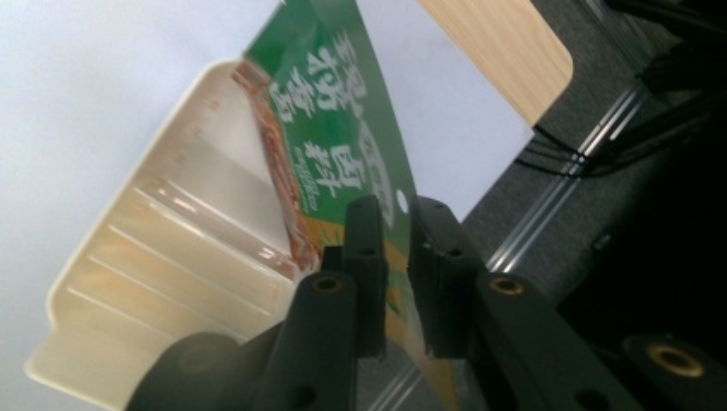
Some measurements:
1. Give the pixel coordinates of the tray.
<60, 355>
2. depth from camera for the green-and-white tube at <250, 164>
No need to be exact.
no green-and-white tube in this image
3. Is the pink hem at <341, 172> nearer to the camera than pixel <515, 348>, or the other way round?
not in frame
